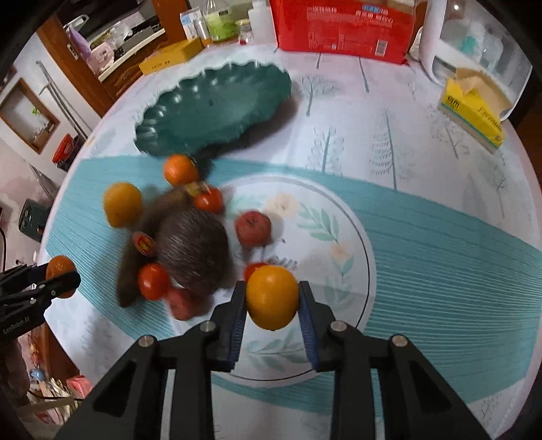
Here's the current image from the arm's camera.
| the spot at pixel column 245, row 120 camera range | 223 millimetres |
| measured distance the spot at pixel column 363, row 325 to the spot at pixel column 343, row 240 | 78 millimetres |
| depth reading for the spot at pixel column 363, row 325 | 151 millimetres |
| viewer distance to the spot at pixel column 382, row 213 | 179 millimetres |
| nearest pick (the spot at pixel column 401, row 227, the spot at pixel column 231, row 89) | the spot at pixel column 401, row 227 |
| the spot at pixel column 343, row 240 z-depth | 177 millimetres |
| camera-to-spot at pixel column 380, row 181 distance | 190 millimetres |
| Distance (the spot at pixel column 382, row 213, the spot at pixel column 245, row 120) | 187 millimetres |
